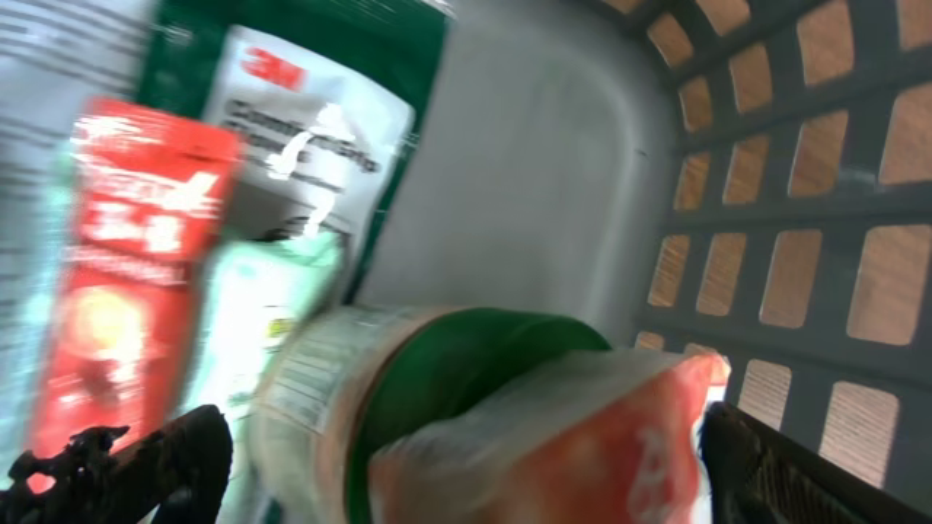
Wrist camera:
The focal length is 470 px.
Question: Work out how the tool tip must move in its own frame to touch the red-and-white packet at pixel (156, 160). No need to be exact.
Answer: Left by 7 cm, up by 5 cm, forward by 4 cm

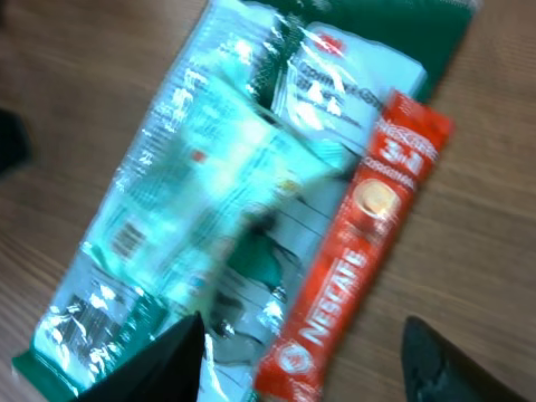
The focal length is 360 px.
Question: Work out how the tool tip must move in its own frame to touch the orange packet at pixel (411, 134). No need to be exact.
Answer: Right by 5 cm, up by 3 cm, forward by 10 cm

